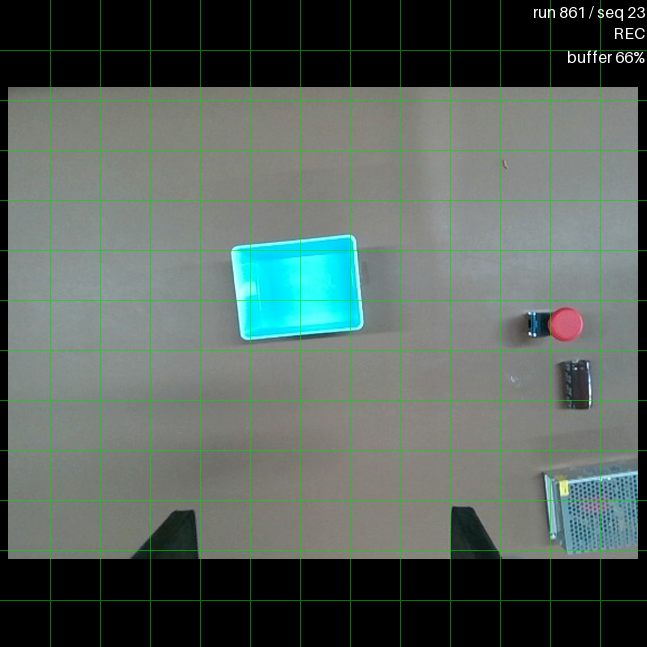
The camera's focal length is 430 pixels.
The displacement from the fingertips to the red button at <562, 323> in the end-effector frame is 0.244 meters right, 0.070 meters up and 0.323 meters forward.
